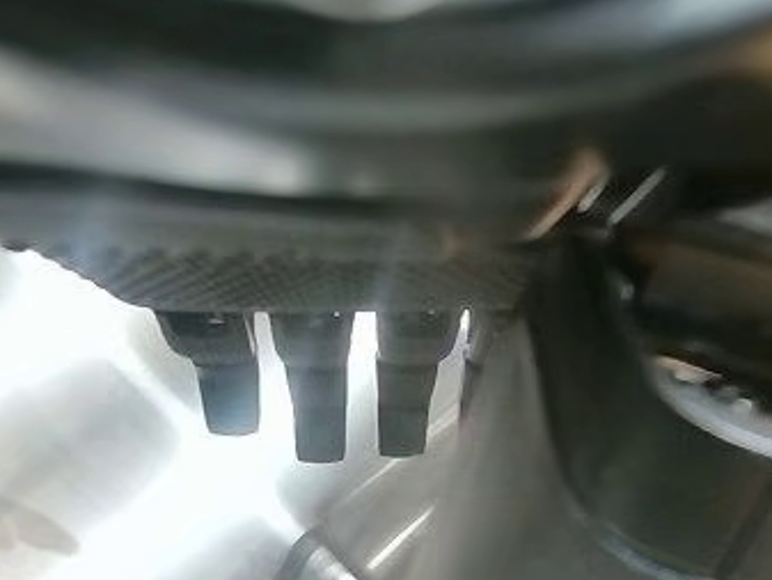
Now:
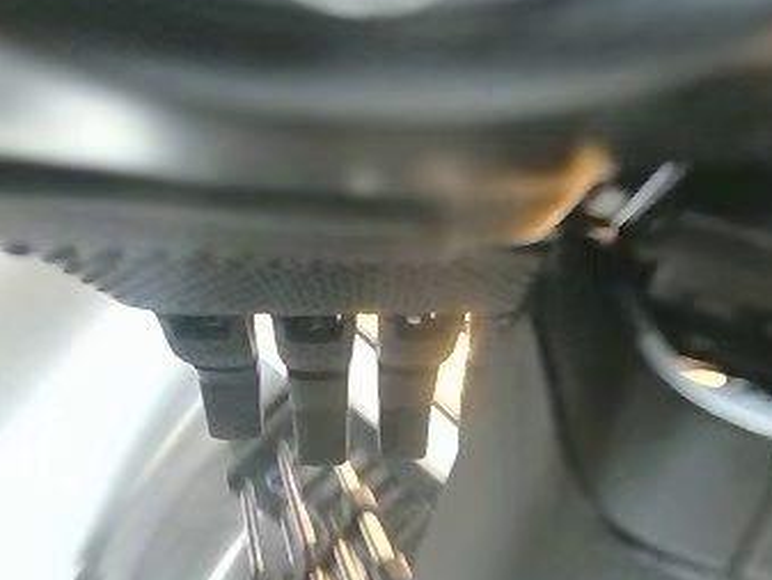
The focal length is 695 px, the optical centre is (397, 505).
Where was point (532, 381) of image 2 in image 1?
on the gripper
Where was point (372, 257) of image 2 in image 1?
on the gripper
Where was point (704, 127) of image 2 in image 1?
on the gripper
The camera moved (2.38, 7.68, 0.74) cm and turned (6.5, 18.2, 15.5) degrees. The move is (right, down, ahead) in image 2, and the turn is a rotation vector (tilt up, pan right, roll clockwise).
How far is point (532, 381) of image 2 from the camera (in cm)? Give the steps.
In image 1: it moves with the camera, so can't triangulate
Depth ≈ 5.9 cm
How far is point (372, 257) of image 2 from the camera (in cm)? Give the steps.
In image 1: it moves with the camera, so can't triangulate
Depth ≈ 6.2 cm
